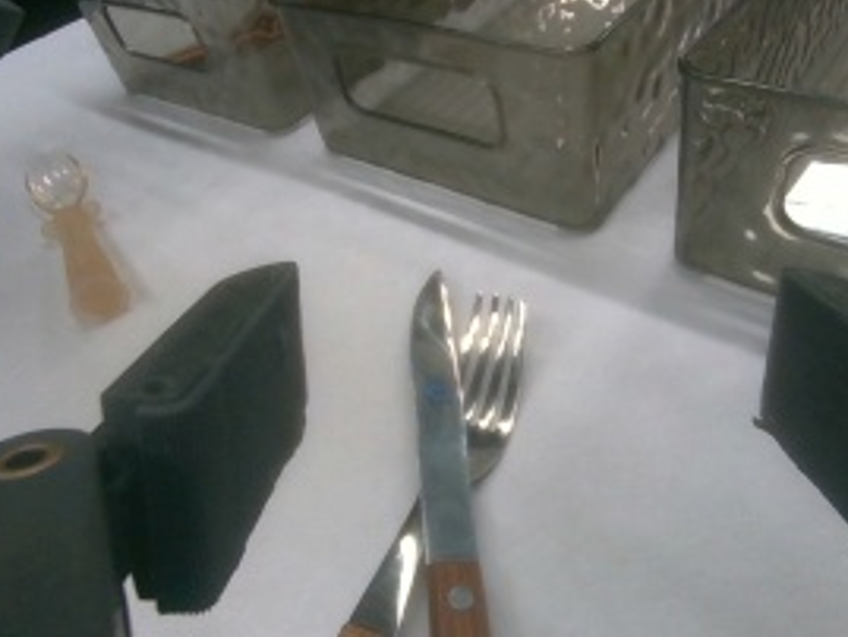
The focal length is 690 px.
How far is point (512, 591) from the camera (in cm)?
17.4
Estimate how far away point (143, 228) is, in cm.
31.2
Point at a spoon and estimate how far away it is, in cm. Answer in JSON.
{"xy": [58, 178], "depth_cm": 35.3}
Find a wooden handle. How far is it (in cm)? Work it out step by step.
Location: (455, 594)
Endpoints: (428, 601), (485, 597)
Span in the image = sqrt((485 - 428)**2 + (601 - 597)**2) = 57 px
True span ~ 1.4 cm
Distance from the camera = focal length * true span / span in the image = 690 * 1.4 / 57 = 16.9 cm
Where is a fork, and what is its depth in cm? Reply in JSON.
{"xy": [493, 335], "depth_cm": 23.3}
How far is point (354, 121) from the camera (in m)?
0.30
